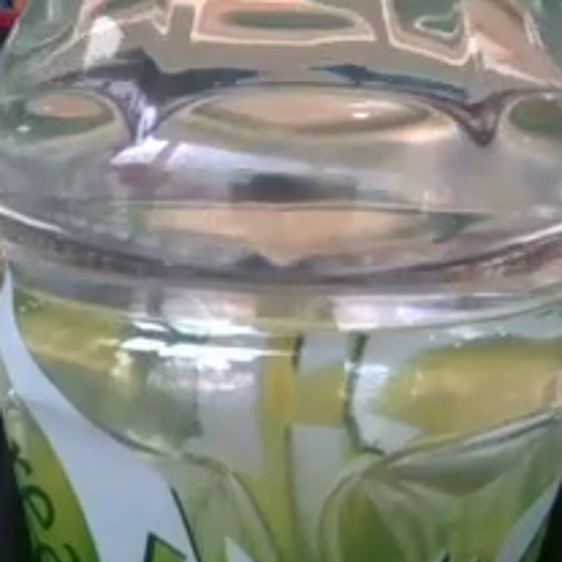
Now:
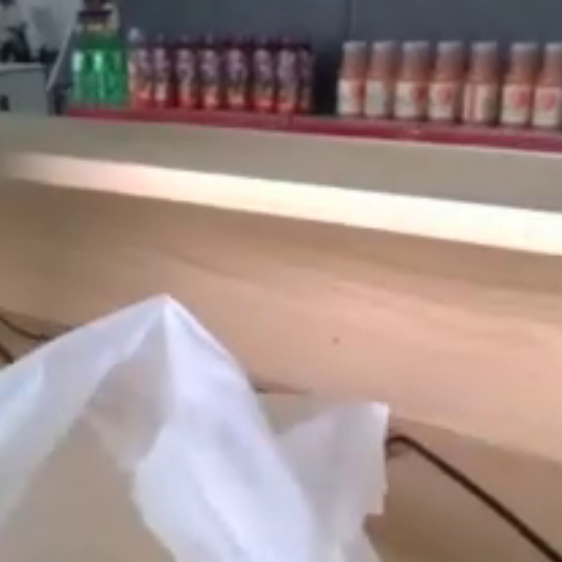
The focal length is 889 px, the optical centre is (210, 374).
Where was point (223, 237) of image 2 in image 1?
out of view
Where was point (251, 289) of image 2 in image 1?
out of view
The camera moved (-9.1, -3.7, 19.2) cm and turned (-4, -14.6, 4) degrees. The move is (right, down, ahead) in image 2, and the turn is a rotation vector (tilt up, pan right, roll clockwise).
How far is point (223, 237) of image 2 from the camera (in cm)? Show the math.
Same point in image 1: out of view, so can't triangulate
Estimated depth ≈ 54.3 cm
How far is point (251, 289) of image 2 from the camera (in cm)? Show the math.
Same point in image 1: out of view, so can't triangulate
Estimated depth ≈ 54.8 cm
